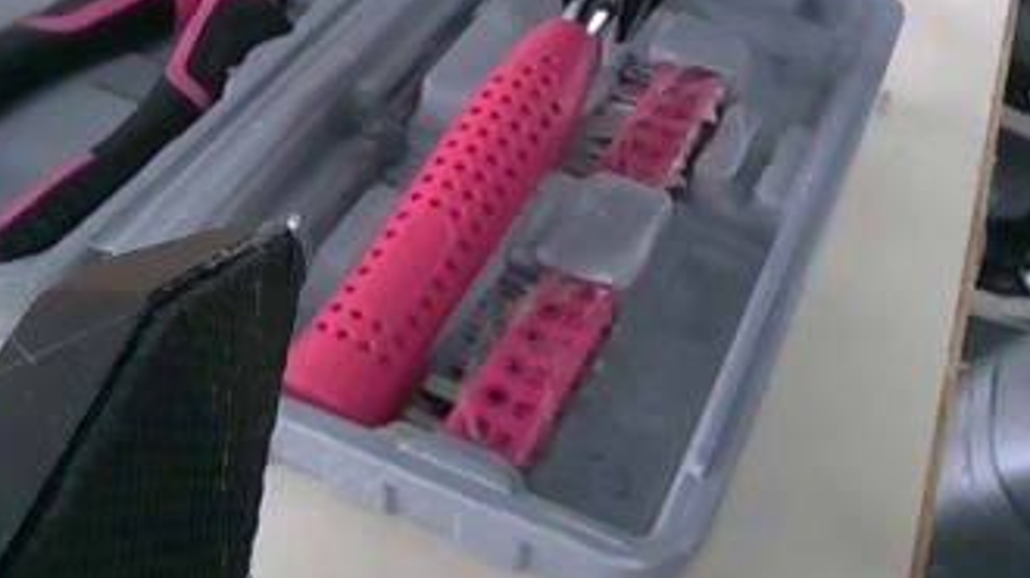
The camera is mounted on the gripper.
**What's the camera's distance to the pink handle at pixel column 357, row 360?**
22.1 centimeters.

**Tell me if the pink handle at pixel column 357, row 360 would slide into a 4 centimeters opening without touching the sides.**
Yes.

